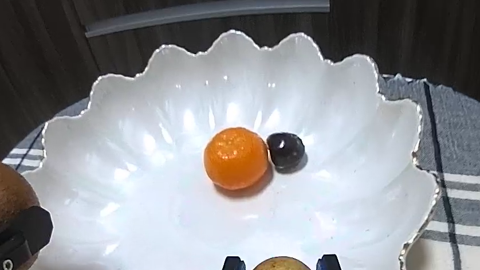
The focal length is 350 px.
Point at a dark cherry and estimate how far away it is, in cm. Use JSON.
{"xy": [285, 147], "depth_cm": 25.3}
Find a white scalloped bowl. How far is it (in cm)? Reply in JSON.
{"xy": [145, 233], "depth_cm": 24.5}
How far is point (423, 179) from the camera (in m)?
0.175
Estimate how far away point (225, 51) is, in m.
0.295
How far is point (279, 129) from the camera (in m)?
0.291
